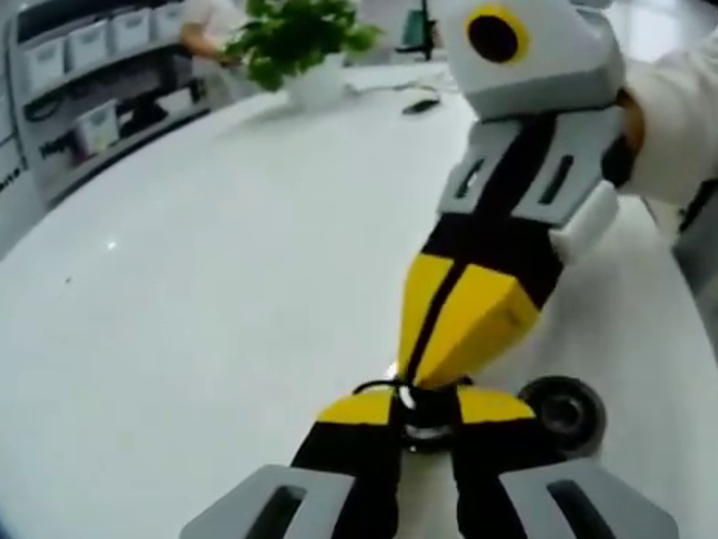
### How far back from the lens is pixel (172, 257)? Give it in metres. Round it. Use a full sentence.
The distance from the camera to pixel (172, 257) is 0.28 m.

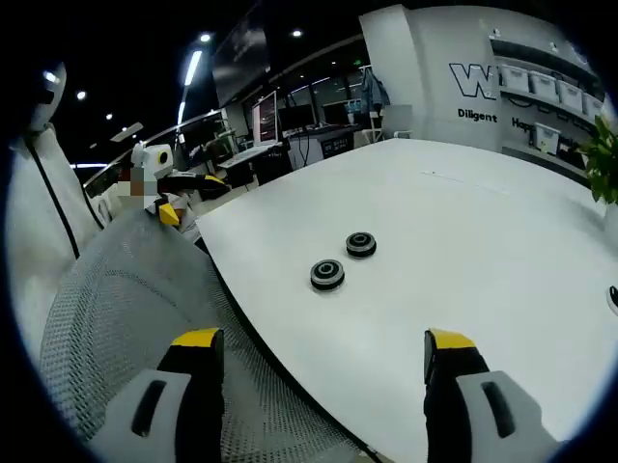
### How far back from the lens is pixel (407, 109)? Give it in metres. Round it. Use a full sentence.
The distance from the camera to pixel (407, 109) is 2.01 m.

